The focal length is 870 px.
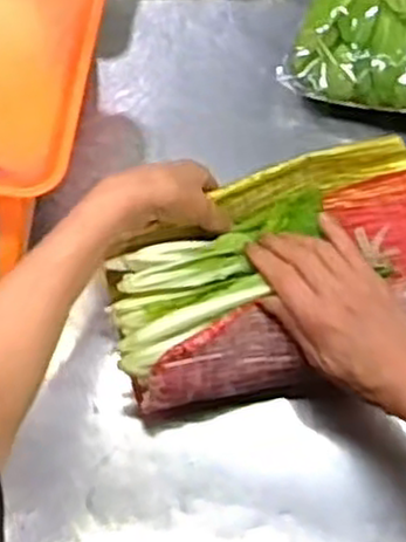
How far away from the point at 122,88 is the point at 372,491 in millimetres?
394

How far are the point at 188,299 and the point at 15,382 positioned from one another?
0.602ft

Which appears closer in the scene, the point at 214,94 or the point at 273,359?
the point at 273,359

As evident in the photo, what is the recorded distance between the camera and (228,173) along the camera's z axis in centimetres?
76.6

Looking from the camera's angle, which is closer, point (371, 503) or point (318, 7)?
point (371, 503)

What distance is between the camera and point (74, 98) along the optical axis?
63.6cm

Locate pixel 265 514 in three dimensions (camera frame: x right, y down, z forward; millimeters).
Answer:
(44, 175, 658)

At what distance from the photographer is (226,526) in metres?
0.655

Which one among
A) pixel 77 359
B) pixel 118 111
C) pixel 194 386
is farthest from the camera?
pixel 118 111

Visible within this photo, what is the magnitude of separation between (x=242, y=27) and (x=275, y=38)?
0.033 metres

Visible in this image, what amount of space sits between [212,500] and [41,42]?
0.367 m

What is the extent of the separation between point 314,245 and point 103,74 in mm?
270

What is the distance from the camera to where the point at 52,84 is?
0.643 meters

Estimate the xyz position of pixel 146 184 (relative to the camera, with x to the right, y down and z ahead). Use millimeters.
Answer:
(-39, -61, 604)

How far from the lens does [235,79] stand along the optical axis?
78.1 cm

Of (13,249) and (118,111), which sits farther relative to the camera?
(118,111)

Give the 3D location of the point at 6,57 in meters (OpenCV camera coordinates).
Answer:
(-0.152, -0.164, 0.653)

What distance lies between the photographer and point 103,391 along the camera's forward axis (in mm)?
686

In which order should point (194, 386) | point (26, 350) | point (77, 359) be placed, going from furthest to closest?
point (77, 359) > point (194, 386) > point (26, 350)

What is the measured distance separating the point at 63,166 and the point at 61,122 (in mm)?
38

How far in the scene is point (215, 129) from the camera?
2.534 ft

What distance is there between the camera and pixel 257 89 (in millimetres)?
779

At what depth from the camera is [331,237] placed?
638 millimetres
